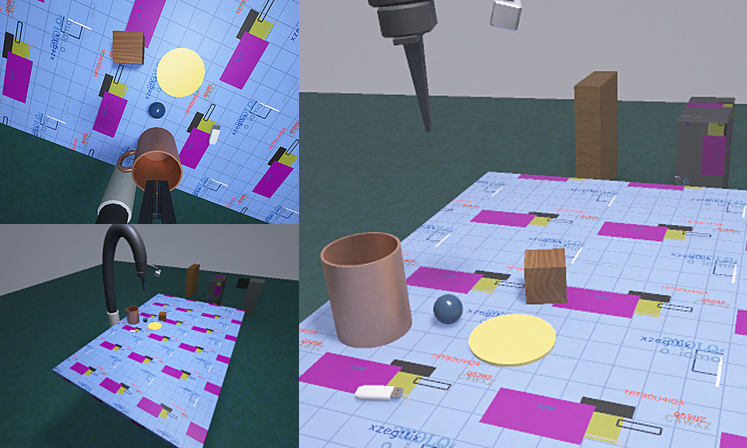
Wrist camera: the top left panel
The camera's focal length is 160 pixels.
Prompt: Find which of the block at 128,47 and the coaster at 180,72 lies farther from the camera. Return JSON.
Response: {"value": "coaster"}

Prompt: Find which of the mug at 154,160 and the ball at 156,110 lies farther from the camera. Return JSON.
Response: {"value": "mug"}

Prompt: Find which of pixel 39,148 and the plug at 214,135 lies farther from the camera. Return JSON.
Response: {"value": "pixel 39,148"}

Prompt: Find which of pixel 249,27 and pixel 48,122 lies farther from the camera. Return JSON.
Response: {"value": "pixel 48,122"}

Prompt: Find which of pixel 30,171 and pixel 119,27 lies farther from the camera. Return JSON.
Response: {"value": "pixel 30,171"}

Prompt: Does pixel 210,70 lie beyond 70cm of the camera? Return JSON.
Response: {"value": false}

